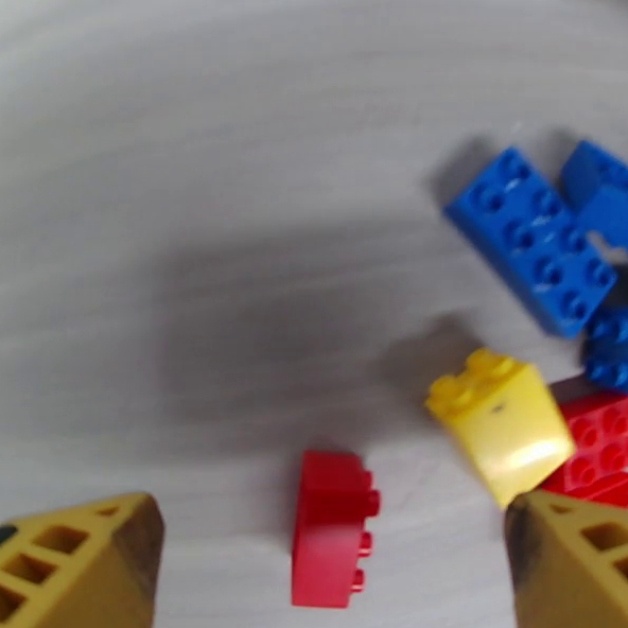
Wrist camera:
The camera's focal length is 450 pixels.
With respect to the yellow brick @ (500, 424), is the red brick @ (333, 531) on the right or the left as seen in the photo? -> left
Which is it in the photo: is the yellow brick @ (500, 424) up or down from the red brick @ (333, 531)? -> up
